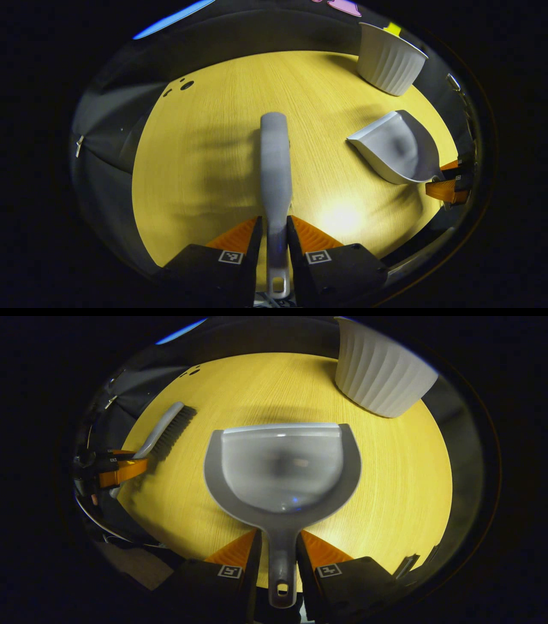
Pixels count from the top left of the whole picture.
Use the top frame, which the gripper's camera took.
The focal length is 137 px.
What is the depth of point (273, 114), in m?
0.162
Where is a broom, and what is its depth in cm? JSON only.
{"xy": [276, 163], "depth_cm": 13.9}
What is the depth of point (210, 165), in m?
0.217
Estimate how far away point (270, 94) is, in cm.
26.7
